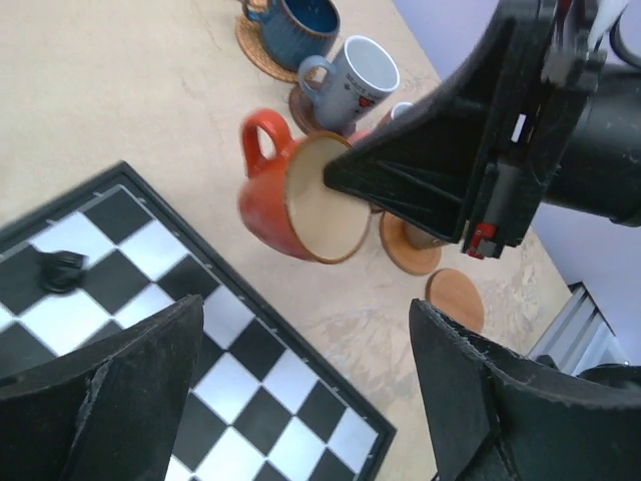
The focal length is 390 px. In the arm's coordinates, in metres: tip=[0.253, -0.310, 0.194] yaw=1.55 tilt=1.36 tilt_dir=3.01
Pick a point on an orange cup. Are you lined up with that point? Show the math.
Orange cup: pixel (307, 220)
Where the gripper would land, going straight down: (201, 372)
Offset right in the image ≈ 0.017 m
Offset up in the image ≈ 0.061 m
Image right, in the arm's axes = (cos(yaw), sin(yaw)) = (cos(1.55), sin(1.55)) = (0.021, 1.000)
Image up, in the arm's axes = (-sin(yaw), cos(yaw)) = (-1.000, 0.021)
Move = offset right × image right + offset up × image up = 0.017 × (0.021, 1.000) + 0.061 × (-1.000, 0.021) = (-0.061, 0.018) m
New position = tip + move = (0.253, -0.310) + (-0.061, 0.018) = (0.192, -0.292) m
Length of the move = √((-0.061)² + 0.018²) = 0.064 m
Lined up (within 0.02 m)? 0.064 ≥ 0.02, so no
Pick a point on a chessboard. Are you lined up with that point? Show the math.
Chessboard: pixel (272, 415)
Where the gripper would land, going straight down: (201, 372)
Offset right in the image ≈ 0.057 m
Offset up in the image ≈ -0.026 m
Image right, in the arm's axes = (cos(yaw), sin(yaw)) = (cos(1.55), sin(1.55)) = (0.021, 1.000)
Image up, in the arm's axes = (-sin(yaw), cos(yaw)) = (-1.000, 0.021)
Move = offset right × image right + offset up × image up = 0.057 × (0.021, 1.000) + (-0.026) × (-1.000, 0.021) = (0.027, 0.056) m
New position = tip + move = (0.253, -0.310) + (0.027, 0.056) = (0.280, -0.254) m
Length of the move = √(0.027² + 0.056²) = 0.062 m
Lined up (within 0.02 m)? 0.062 ≥ 0.02, so no
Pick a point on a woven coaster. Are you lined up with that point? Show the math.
Woven coaster: pixel (247, 30)
Where the gripper would land, going straight down: (201, 372)
Offset right in the image ≈ -0.004 m
Offset up in the image ≈ 0.380 m
Image right, in the arm's axes = (cos(yaw), sin(yaw)) = (cos(1.55), sin(1.55)) = (0.021, 1.000)
Image up, in the arm's axes = (-sin(yaw), cos(yaw)) = (-1.000, 0.021)
Move = offset right × image right + offset up × image up = -0.004 × (0.021, 1.000) + 0.380 × (-1.000, 0.021) = (-0.380, 0.004) m
New position = tip + move = (0.253, -0.310) + (-0.380, 0.004) = (-0.127, -0.306) m
Length of the move = √((-0.380)² + 0.004²) = 0.380 m
Lined up (within 0.02 m)? 0.380 ≥ 0.02, so no
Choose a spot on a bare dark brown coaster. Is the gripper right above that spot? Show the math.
Bare dark brown coaster: pixel (301, 109)
Where the gripper would land, going straight down: (201, 372)
Offset right in the image ≈ 0.071 m
Offset up in the image ≈ 0.295 m
Image right, in the arm's axes = (cos(yaw), sin(yaw)) = (cos(1.55), sin(1.55)) = (0.021, 1.000)
Image up, in the arm's axes = (-sin(yaw), cos(yaw)) = (-1.000, 0.021)
Move = offset right × image right + offset up × image up = 0.071 × (0.021, 1.000) + 0.295 × (-1.000, 0.021) = (-0.294, 0.077) m
New position = tip + move = (0.253, -0.310) + (-0.294, 0.077) = (-0.041, -0.233) m
Length of the move = √((-0.294)² + 0.077²) = 0.304 m
Lined up (within 0.02 m)? 0.304 ≥ 0.02, so no
